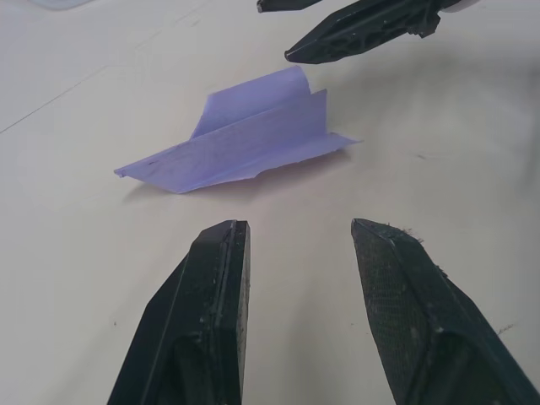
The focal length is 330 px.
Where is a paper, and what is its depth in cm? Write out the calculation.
Position in the image: (263, 124)
Edge pixels: (116, 174), (326, 104)
Span in pixels = √((326 − 116)² + (174 − 104)²) = 221 px
True span ≈ 14.2 cm
Distance = focal length × true span ÷ span in pixels = 330 × 14.2 ÷ 221 = 21.2 cm
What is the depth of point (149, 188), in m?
0.229
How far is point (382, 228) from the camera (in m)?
0.086
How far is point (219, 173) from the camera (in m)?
0.221
